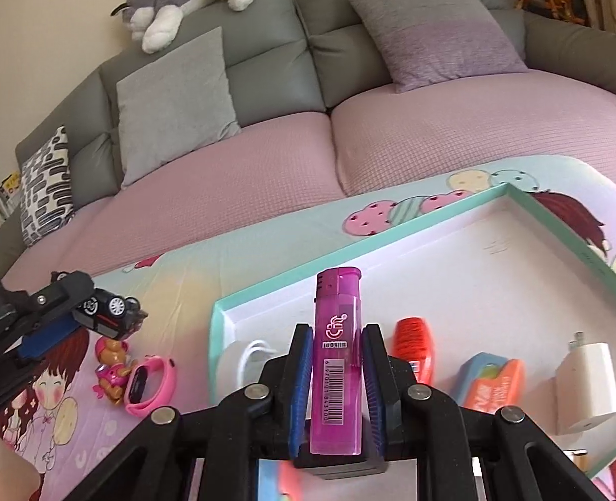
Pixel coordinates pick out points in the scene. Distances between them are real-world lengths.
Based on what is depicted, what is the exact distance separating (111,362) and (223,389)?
0.17 meters

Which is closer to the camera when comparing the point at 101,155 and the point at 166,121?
the point at 166,121

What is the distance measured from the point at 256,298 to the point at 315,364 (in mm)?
153

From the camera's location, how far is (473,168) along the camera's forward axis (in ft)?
1.10

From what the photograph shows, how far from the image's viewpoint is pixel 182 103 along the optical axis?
2.414 feet

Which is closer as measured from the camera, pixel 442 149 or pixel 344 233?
pixel 344 233

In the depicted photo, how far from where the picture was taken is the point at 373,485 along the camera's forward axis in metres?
0.14

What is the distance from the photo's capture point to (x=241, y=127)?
2.743ft

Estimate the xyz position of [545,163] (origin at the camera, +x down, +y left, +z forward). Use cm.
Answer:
(-11.0, -29.1, 28.8)

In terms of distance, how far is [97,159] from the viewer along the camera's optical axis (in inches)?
36.97

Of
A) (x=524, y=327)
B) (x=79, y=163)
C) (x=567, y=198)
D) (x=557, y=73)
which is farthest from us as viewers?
(x=79, y=163)

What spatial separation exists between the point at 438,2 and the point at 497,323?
2.822 feet

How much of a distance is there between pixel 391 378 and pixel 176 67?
968 millimetres

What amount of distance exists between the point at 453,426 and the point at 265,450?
0.156ft

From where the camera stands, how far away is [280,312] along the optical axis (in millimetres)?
260

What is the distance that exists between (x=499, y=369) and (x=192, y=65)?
0.96m

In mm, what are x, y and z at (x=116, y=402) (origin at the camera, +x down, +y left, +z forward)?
(144, 187, 229)

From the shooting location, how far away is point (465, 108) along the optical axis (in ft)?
1.53

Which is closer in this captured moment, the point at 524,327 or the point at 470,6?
the point at 524,327

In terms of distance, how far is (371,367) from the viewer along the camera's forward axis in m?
0.09

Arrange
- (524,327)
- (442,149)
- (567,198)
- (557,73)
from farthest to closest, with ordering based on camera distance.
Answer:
(557,73) → (442,149) → (567,198) → (524,327)

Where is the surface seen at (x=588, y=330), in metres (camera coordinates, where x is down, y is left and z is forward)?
(0.056, -0.191, 0.142)

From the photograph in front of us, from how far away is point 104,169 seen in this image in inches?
37.54
